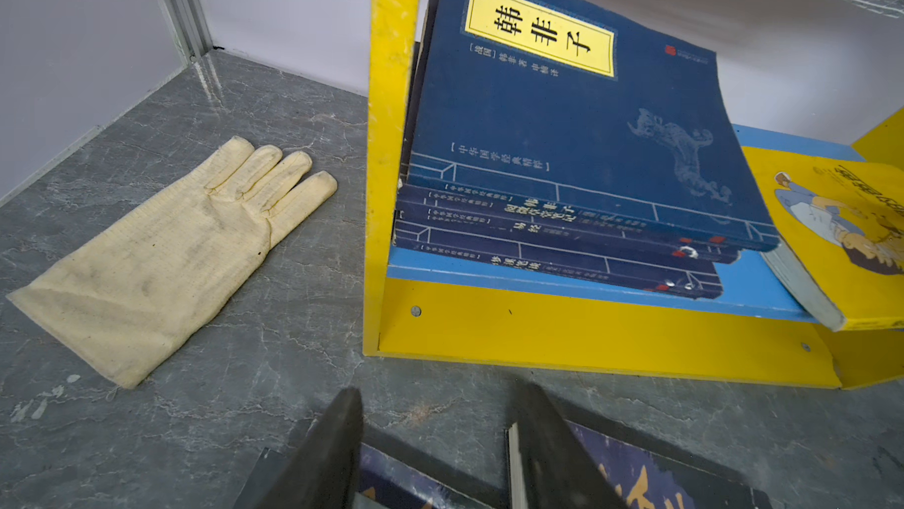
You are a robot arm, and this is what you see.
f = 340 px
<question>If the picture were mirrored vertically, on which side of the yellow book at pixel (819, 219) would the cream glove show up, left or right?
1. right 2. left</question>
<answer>2. left</answer>
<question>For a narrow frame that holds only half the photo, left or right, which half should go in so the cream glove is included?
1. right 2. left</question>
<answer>2. left</answer>
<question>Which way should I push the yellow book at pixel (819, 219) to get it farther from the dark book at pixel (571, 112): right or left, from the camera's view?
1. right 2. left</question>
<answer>1. right</answer>
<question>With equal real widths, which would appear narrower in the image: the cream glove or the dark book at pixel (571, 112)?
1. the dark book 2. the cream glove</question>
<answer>2. the cream glove</answer>
